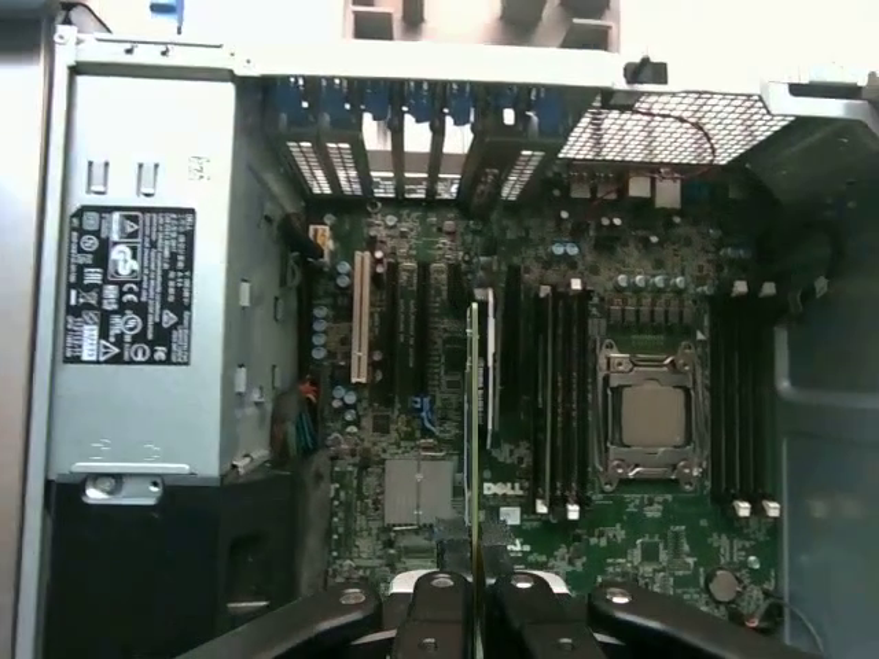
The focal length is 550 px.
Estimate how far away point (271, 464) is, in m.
0.262
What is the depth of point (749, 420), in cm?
37.6
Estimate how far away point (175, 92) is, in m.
0.223
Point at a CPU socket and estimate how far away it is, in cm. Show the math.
Location: (648, 438)
Edge pixels: (648, 356), (648, 478)
Span in pixels = 478 - 356 = 122 px
Real span: about 8.3 cm
Depth = focal length * real span / span in pixels = 550 * 8.3 / 122 = 37.4 cm
